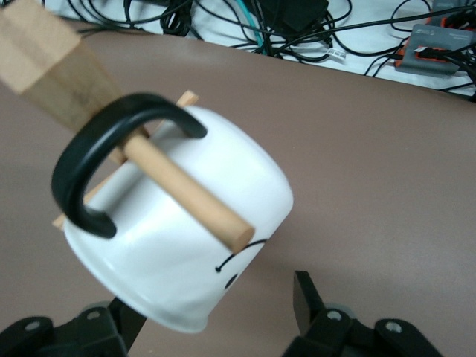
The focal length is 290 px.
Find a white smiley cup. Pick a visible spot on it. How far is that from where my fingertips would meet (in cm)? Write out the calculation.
Where the fingertips would meet: at (222, 290), depth ≈ 16.4 cm
White smiley cup: at (162, 263), depth ≈ 12.2 cm
Forward = object depth - fingertip depth = 12.2 - 16.4 = -4.2 cm
Right of the fingertips ≈ -2.3 cm
Down from the fingertips ≈ -2.7 cm
Straight-line distance = sqrt(forward^2 + right^2 + down^2) = sqrt((-4.2)^2 + (-2.3)^2 + (-2.7)^2) = 5.5 cm
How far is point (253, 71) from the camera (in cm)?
46.7
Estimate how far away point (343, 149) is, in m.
0.444
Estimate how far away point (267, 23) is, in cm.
47.6
